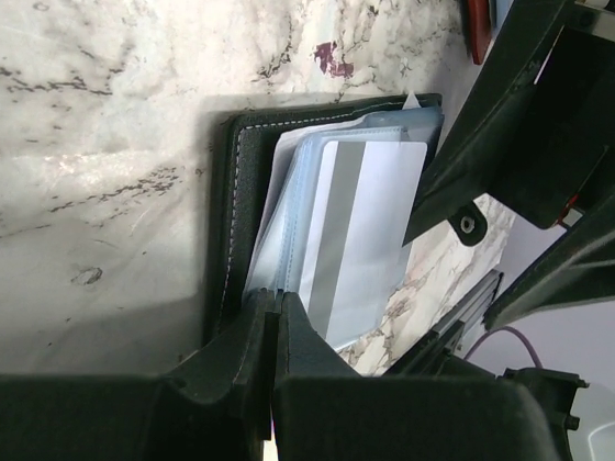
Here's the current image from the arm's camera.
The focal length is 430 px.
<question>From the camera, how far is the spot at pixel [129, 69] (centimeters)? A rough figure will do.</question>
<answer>I'd say 9 cm.</answer>
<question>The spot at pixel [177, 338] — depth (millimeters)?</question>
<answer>Somewhere near 127 mm.</answer>
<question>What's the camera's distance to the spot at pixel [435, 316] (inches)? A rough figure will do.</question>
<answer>About 17 in from the camera.</answer>
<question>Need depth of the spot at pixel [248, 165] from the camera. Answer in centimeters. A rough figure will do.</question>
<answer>Roughly 12 cm from the viewpoint.</answer>
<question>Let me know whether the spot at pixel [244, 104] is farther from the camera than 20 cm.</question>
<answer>No.</answer>
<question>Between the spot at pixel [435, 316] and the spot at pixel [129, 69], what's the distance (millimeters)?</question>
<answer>About 393 mm.</answer>
